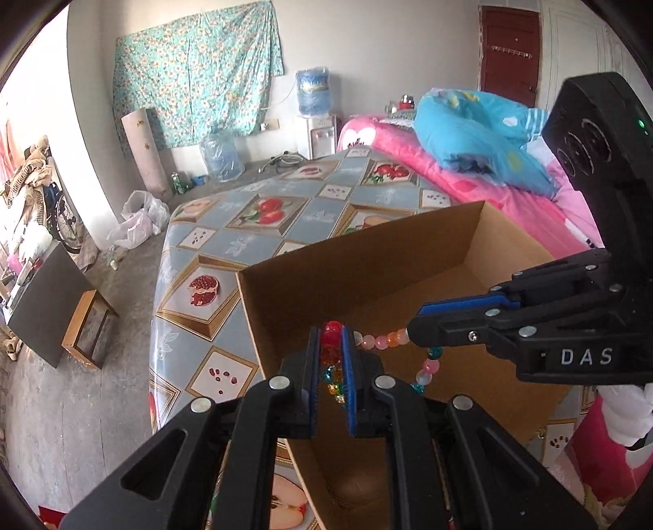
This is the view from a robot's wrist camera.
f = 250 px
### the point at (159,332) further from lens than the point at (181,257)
no

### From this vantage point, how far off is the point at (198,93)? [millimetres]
1354 millimetres

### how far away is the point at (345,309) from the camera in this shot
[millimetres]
306 millimetres

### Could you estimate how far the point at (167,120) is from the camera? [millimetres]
1384 millimetres

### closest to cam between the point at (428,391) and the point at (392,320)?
the point at (428,391)

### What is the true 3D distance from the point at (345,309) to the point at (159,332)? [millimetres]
266 millimetres

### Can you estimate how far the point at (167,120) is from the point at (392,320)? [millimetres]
2114 millimetres

